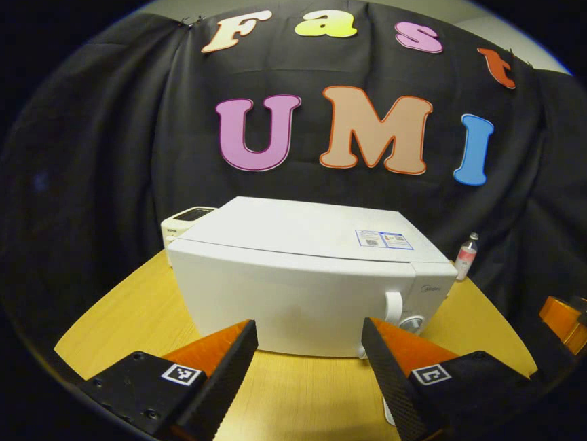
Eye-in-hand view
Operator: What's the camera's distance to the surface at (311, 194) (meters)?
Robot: 0.684 m
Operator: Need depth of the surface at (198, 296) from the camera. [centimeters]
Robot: 27.0 cm
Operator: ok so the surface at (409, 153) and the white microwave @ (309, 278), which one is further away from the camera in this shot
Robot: the surface at (409, 153)
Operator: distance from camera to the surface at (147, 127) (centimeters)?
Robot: 62.9 cm
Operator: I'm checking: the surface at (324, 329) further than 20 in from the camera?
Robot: no
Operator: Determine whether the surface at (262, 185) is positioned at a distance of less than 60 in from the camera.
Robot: yes
